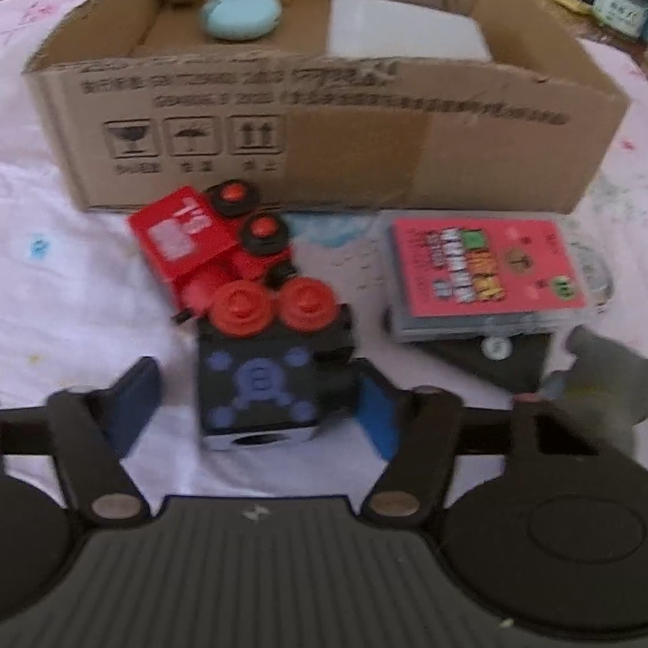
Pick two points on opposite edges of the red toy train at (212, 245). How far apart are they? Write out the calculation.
True span ≈ 4.8 cm
Opposite edges: (156, 274), (277, 213)
Apparent span = √((277 - 156)² + (274 - 213)²) = 136 px
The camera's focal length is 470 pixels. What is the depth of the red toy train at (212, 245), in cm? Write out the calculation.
Distance from the camera = focal length × true span / apparent span = 470 × 4.8 / 136 = 16.6 cm
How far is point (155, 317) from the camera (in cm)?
17.5
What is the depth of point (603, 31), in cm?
39.8
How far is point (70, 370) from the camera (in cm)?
16.1
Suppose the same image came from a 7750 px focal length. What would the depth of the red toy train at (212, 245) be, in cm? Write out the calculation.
Distance from the camera = focal length × true span / apparent span = 7750 × 4.8 / 136 = 273.5 cm
